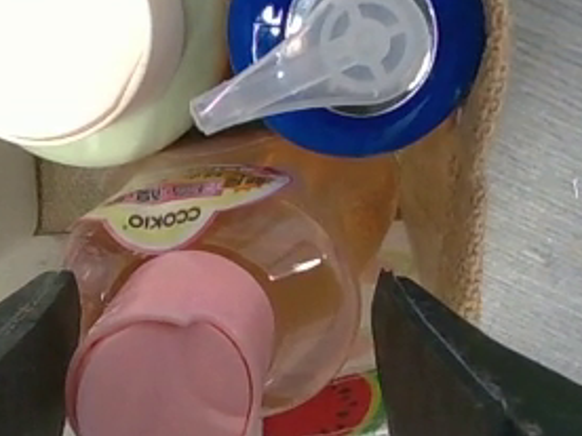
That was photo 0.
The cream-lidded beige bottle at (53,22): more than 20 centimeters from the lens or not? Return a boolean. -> False
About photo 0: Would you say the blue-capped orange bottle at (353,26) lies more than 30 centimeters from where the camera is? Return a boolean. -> False
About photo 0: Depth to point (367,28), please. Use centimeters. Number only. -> 14.5
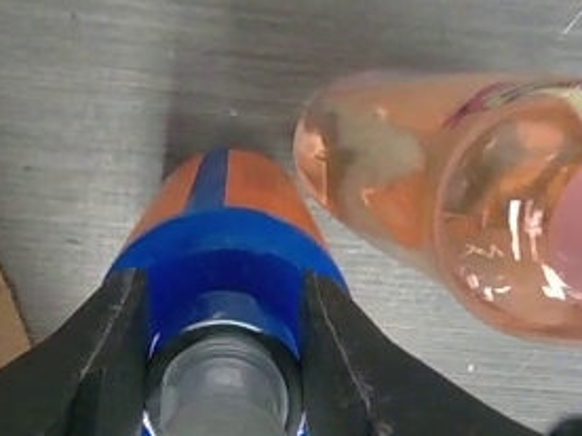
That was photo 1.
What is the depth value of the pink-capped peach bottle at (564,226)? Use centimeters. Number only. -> 14.1
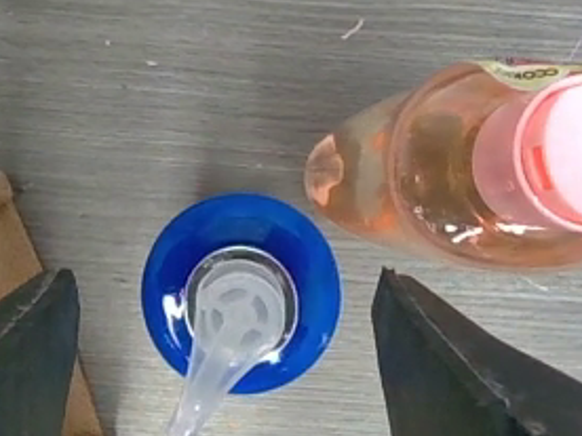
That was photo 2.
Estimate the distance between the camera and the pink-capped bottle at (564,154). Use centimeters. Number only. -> 15.7
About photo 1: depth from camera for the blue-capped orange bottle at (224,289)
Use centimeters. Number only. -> 16.2
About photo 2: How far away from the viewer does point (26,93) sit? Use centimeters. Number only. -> 35.5
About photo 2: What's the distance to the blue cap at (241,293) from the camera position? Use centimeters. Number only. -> 18.6
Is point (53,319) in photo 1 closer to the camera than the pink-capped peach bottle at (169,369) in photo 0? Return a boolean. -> False
